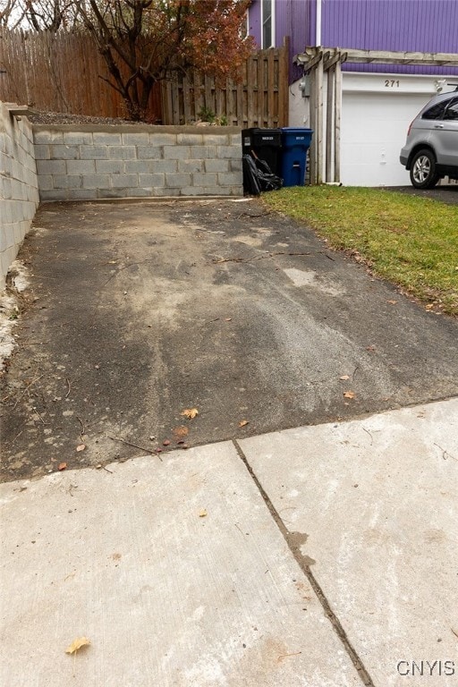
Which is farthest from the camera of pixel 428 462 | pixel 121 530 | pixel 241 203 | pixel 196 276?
pixel 241 203

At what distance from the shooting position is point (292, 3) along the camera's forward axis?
43.0 ft

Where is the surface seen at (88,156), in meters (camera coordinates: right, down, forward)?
(-2.46, -3.27, 8.89)

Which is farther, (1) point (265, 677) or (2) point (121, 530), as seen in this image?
(2) point (121, 530)

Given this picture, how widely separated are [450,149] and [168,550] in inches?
419

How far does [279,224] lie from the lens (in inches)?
306

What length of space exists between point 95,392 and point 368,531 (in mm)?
1992

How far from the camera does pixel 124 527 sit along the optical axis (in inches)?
93.0

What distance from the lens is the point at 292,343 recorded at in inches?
164

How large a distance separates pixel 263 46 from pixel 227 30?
6.11 meters

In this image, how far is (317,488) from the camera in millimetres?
2605

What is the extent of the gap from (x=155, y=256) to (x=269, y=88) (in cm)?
846

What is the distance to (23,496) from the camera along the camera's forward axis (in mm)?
2580

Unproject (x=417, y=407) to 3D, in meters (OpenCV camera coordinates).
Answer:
(1.24, 0.42, 3.35)

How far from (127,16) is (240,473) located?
41.9ft

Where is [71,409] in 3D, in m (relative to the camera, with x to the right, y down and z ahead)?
(-1.02, 0.42, 3.29)

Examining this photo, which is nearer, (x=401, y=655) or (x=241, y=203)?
(x=401, y=655)

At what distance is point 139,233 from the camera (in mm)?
7000

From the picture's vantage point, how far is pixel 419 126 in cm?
1101

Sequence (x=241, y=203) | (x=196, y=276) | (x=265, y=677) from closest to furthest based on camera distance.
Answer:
1. (x=265, y=677)
2. (x=196, y=276)
3. (x=241, y=203)

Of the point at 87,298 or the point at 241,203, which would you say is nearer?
the point at 87,298

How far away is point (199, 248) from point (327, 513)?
15.2 ft

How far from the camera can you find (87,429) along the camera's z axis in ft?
10.2
